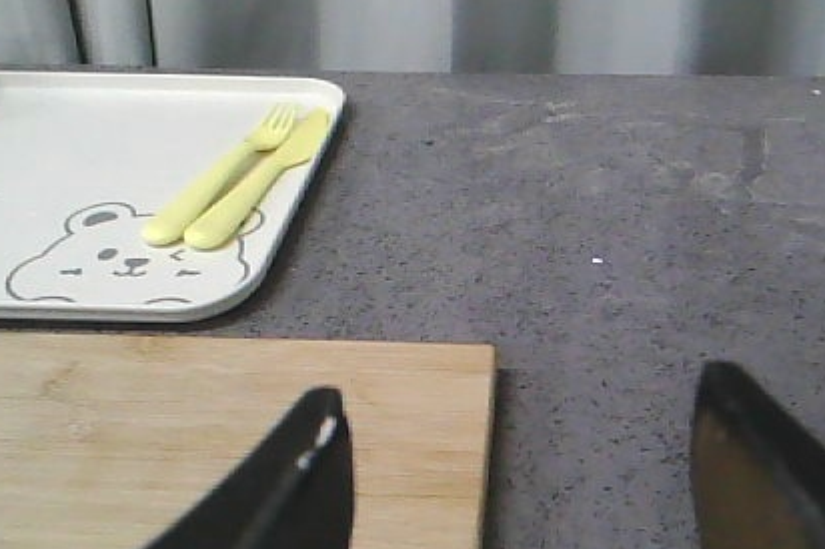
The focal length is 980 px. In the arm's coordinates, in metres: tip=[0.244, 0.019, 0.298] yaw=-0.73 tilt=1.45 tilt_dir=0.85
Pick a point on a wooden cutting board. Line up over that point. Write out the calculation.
Wooden cutting board: at (39, 453)
Going straight down, the gripper lands: below the image
Gap right in the image ≈ -0.180 m
Gap up in the image ≈ 0.182 m
Image right, in the arm's axes = (cos(yaw), sin(yaw)) = (cos(-0.73), sin(-0.73)) = (0.745, -0.667)
Image up, in the arm's axes = (-sin(yaw), cos(yaw)) = (0.667, 0.745)
Move = gap right × image right + gap up × image up = -0.180 × (0.745, -0.667) + 0.182 × (0.667, 0.745) = (-0.013, 0.256) m
Goal = tip + move = (0.244, 0.019) + (-0.013, 0.256) = (0.231, 0.275) m
Distance to move = √((-0.013)² + 0.256²) = 0.256 m
Lined up to begin with (within 0.02 m)? 0.256 ≥ 0.02, so no
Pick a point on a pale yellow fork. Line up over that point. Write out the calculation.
Pale yellow fork: at (167, 227)
Going straight down, the gripper lands: below the image
Gap right in the image ≈ -0.188 m
Gap up in the image ≈ 0.348 m
Image right, in the arm's axes = (cos(yaw), sin(yaw)) = (cos(-0.73), sin(-0.73)) = (0.745, -0.667)
Image up, in the arm's axes = (-sin(yaw), cos(yaw)) = (0.667, 0.745)
Move = gap right × image right + gap up × image up = -0.188 × (0.745, -0.667) + 0.348 × (0.667, 0.745) = (0.092, 0.385) m
Goal = tip + move = (0.244, 0.019) + (0.092, 0.385) = (0.336, 0.404) m
Distance to move = √(0.092² + 0.385²) = 0.396 m
Lined up to begin with (within 0.02 m)? 0.396 ≥ 0.02, so no
